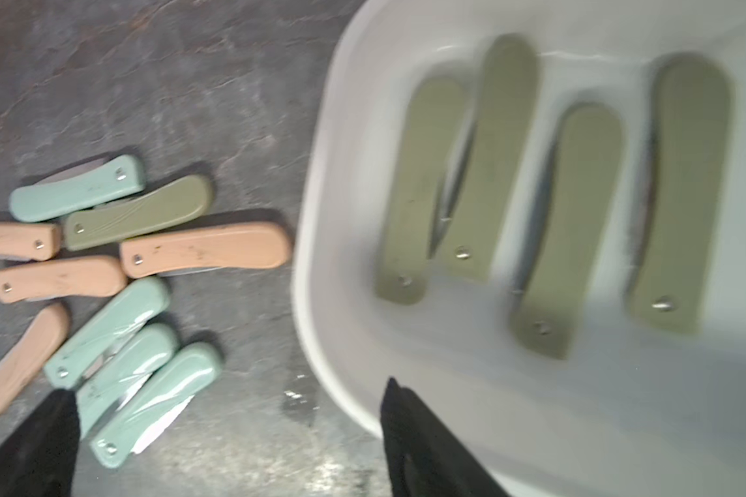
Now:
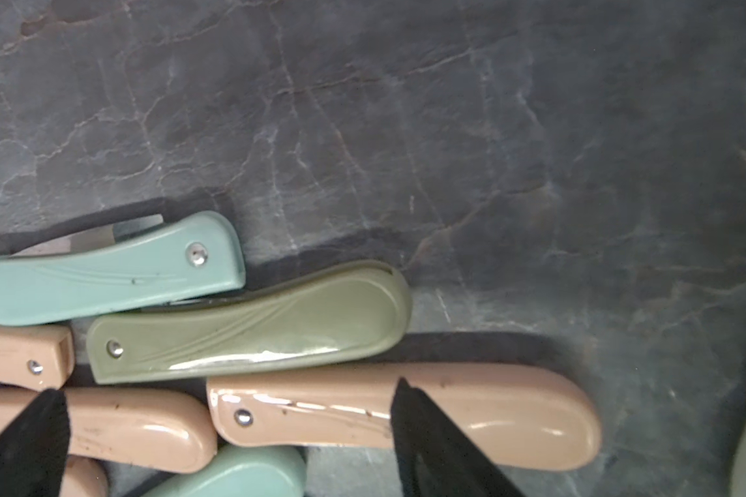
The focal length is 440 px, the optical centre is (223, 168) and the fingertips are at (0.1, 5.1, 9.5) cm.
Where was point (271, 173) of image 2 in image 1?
[158, 136]
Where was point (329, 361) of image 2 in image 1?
[175, 223]
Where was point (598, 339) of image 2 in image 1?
[294, 208]
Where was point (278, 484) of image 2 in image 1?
[152, 295]
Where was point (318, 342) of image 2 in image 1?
[170, 213]
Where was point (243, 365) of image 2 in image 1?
[137, 231]
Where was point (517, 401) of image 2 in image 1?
[252, 233]
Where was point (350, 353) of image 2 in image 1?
[183, 217]
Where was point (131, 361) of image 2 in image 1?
[86, 233]
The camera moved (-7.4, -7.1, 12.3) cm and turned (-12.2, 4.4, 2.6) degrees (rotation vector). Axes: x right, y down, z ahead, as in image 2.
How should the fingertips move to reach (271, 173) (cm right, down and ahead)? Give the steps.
Same point in image 1: (158, 136)
Lens distortion: small
With the camera's turn undone = (158, 136) rotated by (12.2, -4.4, -2.6) degrees = (116, 42)
Shift in x = 116 - 271 = -155 px
Pixels from centre = 116 - 223 = -107 px
Depth = (focal length · move right - pixels from centre · move ahead) / shift = (440 · (-7.4) - (-107) · 12.3) / (-155) = (-3256 - (-1316.1)) / (-155) = -1939.9 / (-155) = 12.5 cm
Right of the camera = (x - centre x) · depth / focal length = (271 - 223) · 12.5 / 440 = 1.4 cm
Down from the camera = (y - centre y) · depth / focal length = (173 - 168) · 12.5 / 440 = 0.1 cm
Offset = (right, down, depth) - fingertips = (1.4, 0.1, 12.5) - (0.1, 5.1, 9.5) = (1.3, -5.0, 3.0) cm
Between the fingers? no
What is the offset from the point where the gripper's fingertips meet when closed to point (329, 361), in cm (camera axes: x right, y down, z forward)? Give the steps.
Same point in image 1: (175, 223)
Lens distortion: small
With the camera's turn undone = (175, 223) rotated by (12.2, -4.4, -2.6) degrees = (141, 132)
Shift in y = 132 - 361 = -229 px
Pixels from centre = 132 - 168 = -36 px
Depth = (focal length · move down - pixels from centre · move ahead) / shift = (440 · (-7.1) - (-36) · 12.3) / (-229) = (-3124 - (-442.8)) / (-229) = -2681.2 / (-229) = 11.7 cm
Right of the camera ≈ 2.8 cm
Down from the camera ≈ 4.8 cm
Offset = (right, down, depth) - fingertips = (2.8, 4.8, 11.7) - (0.1, 5.1, 9.5) = (2.7, -0.3, 2.2) cm
Between the fingers? no
